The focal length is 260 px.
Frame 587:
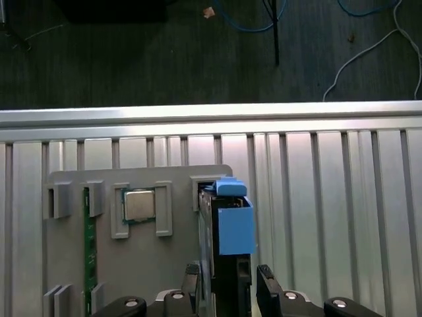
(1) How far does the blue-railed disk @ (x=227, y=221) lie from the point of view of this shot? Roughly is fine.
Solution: The camera sees the blue-railed disk @ (x=227, y=221) at a depth of 15 cm.
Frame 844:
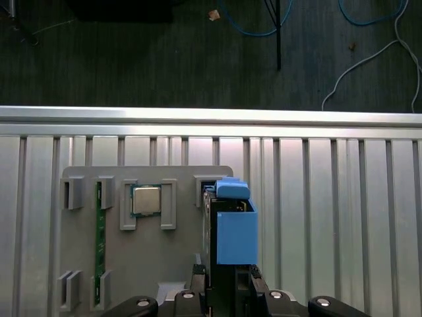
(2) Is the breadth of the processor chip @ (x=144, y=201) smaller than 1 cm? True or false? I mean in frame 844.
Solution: False.
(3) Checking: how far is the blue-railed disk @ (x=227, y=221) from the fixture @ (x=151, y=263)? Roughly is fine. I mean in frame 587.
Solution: Between the blue-railed disk @ (x=227, y=221) and the fixture @ (x=151, y=263), the distance is 18 cm.
